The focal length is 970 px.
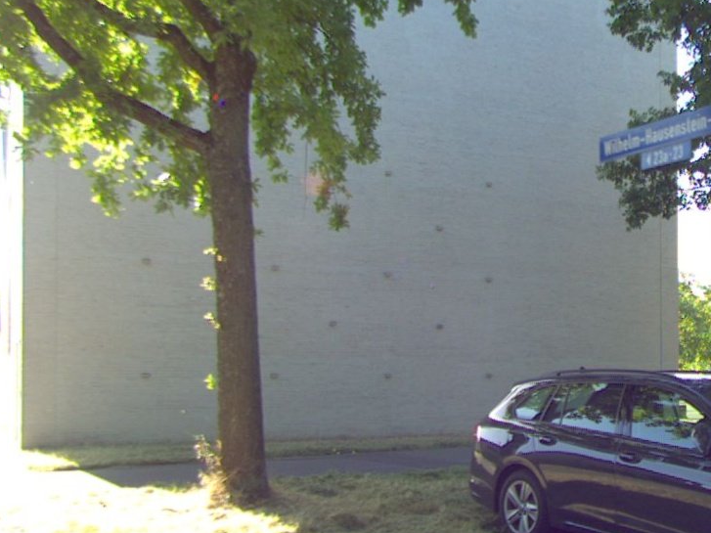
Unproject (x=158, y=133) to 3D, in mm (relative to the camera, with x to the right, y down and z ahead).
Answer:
(-1778, -1174, 9715)

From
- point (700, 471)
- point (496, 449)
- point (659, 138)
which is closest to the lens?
point (659, 138)

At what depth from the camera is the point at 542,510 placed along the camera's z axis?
7658mm

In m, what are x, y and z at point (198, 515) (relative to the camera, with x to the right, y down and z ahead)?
(-1.28, 2.00, 8.26)

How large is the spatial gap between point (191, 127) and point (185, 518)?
11.9ft

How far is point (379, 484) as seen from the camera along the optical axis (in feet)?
33.0

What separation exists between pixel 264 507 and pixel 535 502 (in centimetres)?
237

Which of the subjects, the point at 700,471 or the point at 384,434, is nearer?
the point at 700,471

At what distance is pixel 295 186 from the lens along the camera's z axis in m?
22.1

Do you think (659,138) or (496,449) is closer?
(659,138)

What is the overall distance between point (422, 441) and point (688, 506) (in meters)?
12.0

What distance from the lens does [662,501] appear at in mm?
6473

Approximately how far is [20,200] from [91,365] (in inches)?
128

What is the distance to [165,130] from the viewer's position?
9735 millimetres

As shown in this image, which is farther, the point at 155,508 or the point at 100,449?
the point at 100,449

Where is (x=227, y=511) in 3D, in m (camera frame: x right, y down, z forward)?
(-1.08, 2.04, 8.50)

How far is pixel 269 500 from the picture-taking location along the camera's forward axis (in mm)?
9066

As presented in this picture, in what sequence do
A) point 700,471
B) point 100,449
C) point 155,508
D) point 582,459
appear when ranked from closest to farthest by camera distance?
point 700,471, point 582,459, point 155,508, point 100,449

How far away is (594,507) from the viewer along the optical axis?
279 inches

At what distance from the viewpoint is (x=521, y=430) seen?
8.03 metres

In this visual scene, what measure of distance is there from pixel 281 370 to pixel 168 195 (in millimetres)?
12515

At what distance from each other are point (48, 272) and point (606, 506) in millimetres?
15450

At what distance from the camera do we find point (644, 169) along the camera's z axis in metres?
16.2
